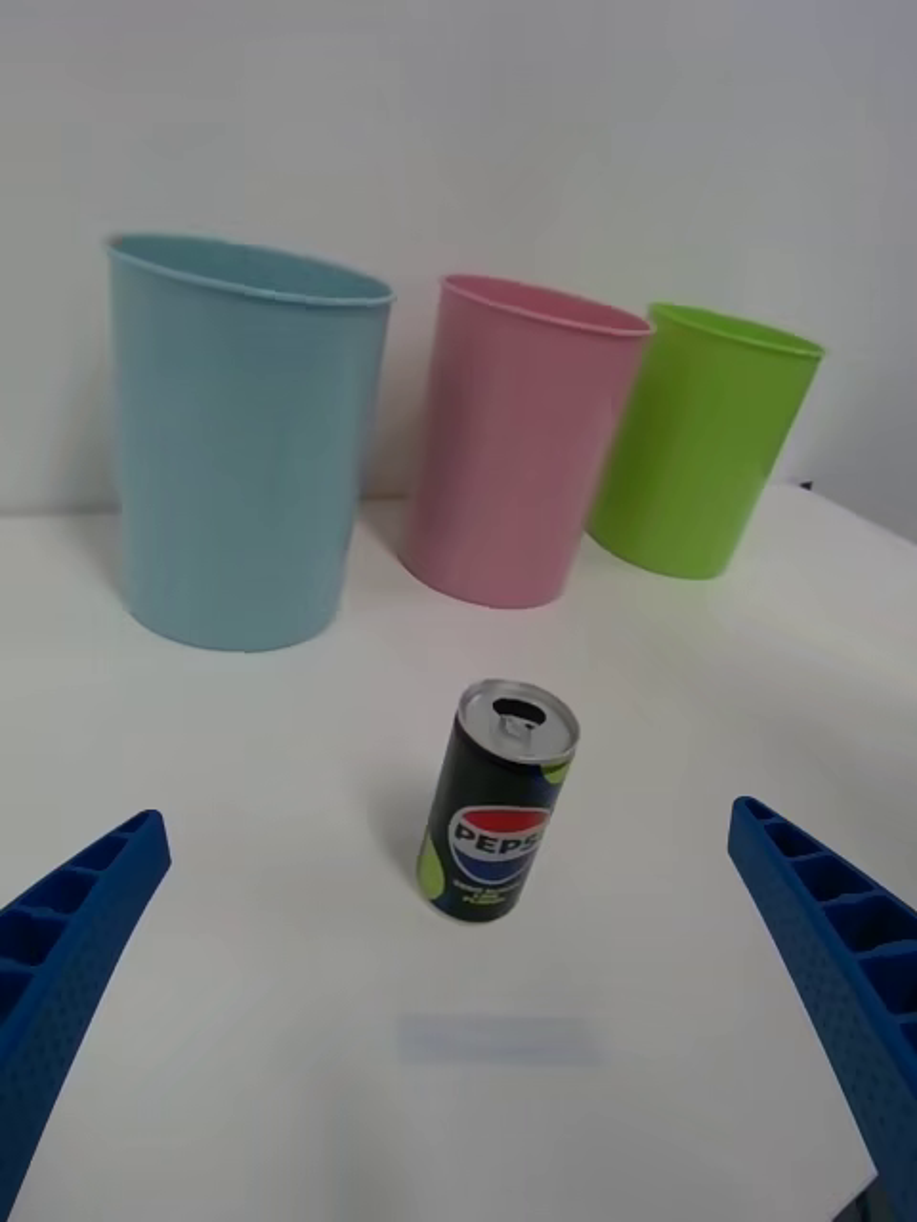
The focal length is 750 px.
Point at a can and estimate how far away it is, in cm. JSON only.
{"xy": [501, 802], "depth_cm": 30.5}
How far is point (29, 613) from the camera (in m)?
0.482
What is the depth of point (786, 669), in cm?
61.1
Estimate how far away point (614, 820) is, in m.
0.423
